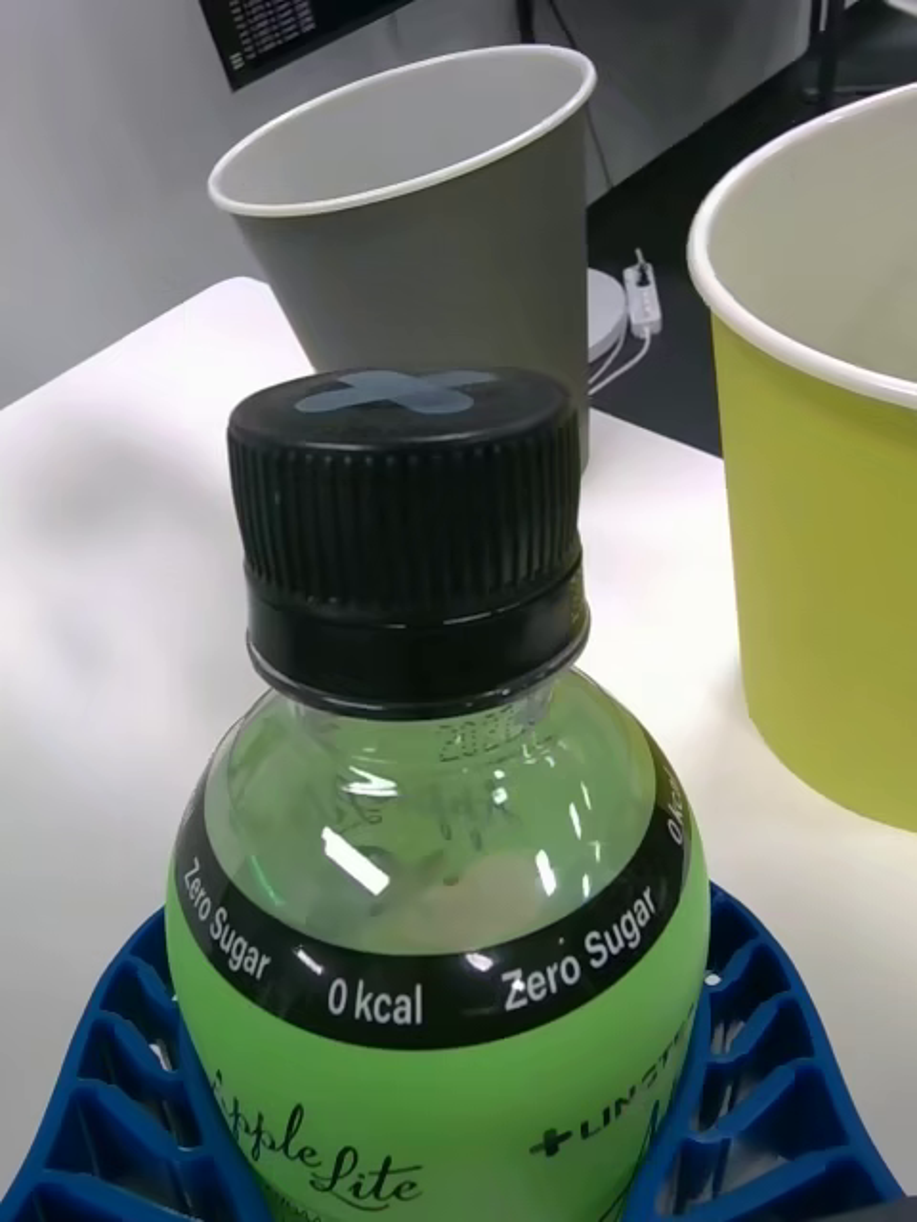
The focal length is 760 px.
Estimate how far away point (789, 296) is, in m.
0.276
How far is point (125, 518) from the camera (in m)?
0.624
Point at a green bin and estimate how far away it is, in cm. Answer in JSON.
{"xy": [841, 535], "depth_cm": 21.4}
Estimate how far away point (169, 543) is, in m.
0.587
